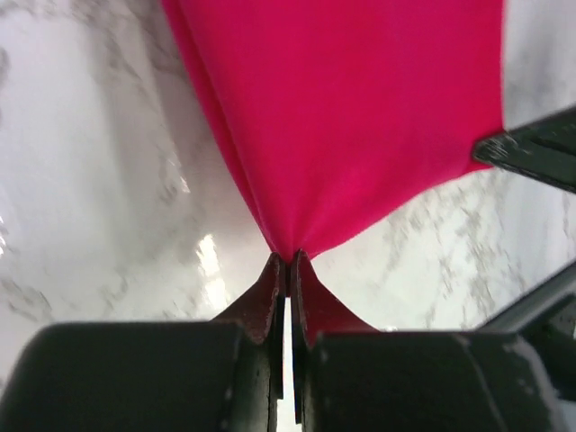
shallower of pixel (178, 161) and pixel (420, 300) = pixel (178, 161)
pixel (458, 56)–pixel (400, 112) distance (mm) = 64
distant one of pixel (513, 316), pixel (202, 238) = pixel (513, 316)
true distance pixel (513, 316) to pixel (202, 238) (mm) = 364
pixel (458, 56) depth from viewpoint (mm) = 222
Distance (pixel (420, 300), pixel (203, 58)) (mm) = 234
